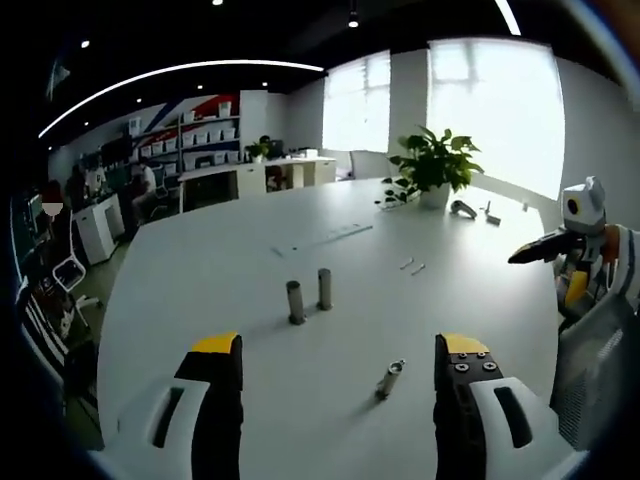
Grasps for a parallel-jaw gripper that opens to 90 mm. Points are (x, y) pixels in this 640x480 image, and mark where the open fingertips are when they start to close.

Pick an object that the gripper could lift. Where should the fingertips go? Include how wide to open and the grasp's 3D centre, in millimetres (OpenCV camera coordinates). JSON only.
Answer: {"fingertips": [[311, 288], [337, 288]], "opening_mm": 39, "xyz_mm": [-15, 65, 310]}

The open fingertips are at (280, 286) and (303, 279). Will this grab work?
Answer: No

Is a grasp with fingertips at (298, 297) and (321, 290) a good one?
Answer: No

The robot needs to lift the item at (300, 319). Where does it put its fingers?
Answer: [[280, 304], [309, 301]]

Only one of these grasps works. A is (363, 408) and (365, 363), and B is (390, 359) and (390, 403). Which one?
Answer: B

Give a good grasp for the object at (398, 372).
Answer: [[374, 374], [405, 386]]

